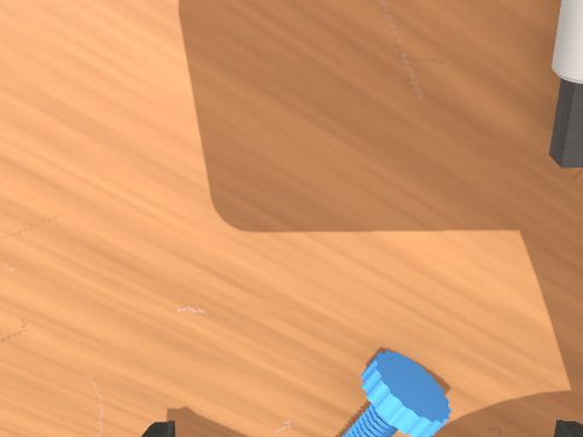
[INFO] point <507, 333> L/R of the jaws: right
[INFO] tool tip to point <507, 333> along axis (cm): 0.5
